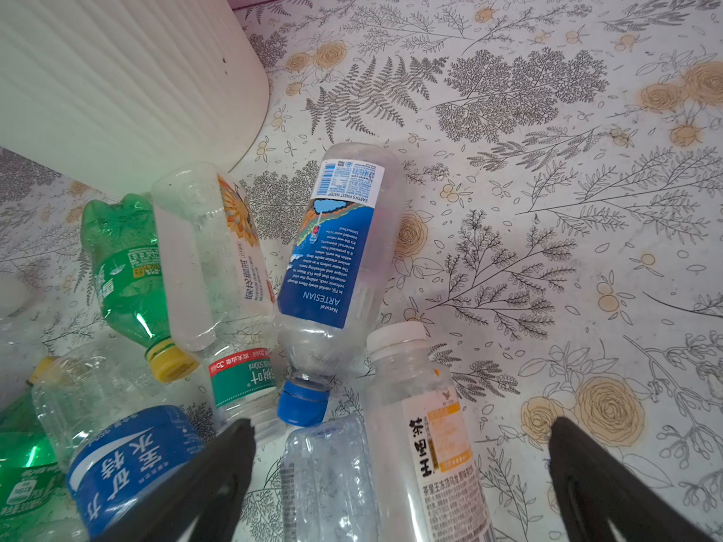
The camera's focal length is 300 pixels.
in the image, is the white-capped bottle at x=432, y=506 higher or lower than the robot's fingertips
The white-capped bottle at x=432, y=506 is lower in the image.
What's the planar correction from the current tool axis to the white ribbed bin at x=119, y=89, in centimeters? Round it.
Shift 20 cm left and 9 cm up.
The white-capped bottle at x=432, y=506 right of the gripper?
Yep.
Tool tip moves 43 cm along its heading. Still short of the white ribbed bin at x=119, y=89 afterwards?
Nope.
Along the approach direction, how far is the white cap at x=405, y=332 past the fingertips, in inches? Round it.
3 in along the approach axis.
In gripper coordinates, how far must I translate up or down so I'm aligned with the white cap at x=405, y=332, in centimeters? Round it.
The gripper should go 3 cm down.
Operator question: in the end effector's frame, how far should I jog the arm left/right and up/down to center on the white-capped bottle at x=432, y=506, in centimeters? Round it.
Go 2 cm right and 8 cm down.
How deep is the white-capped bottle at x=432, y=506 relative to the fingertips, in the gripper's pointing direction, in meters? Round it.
0.02 m from the fingertips.
